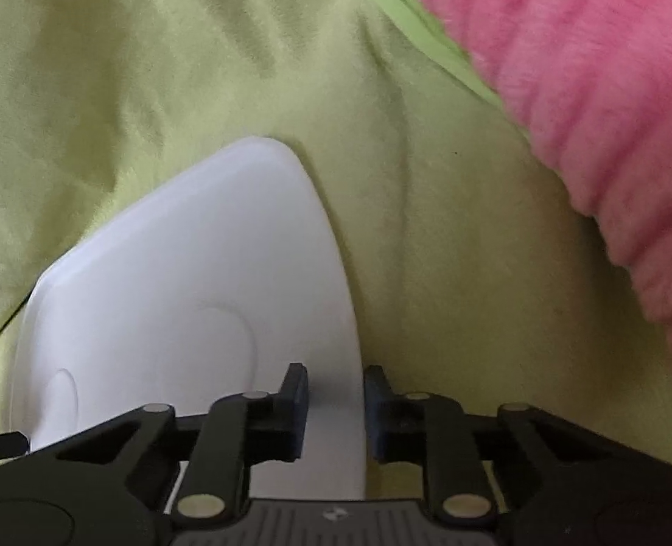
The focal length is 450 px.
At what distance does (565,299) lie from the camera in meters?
0.128

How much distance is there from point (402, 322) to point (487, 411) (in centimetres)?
4.4

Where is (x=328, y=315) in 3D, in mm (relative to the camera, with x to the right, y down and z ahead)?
(-3, 16, 170)

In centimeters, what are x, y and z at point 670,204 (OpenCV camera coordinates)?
(6.7, -1.3, 7.3)

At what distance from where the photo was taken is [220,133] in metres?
0.247

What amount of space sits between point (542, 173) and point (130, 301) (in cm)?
20.3

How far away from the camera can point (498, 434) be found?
0.276 feet

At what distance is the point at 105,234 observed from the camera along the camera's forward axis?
0.278 m

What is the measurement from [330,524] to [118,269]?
233 millimetres

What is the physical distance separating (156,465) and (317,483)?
7.5 centimetres

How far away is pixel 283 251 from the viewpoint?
19.3cm

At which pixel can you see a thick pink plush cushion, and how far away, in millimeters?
(649,90), 71 millimeters

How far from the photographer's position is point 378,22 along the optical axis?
204mm

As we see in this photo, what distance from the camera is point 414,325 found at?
15.4 centimetres

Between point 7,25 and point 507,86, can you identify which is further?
point 7,25

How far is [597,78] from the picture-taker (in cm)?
8.5

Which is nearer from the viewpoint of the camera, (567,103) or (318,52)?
(567,103)

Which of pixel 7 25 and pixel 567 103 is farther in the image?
pixel 7 25
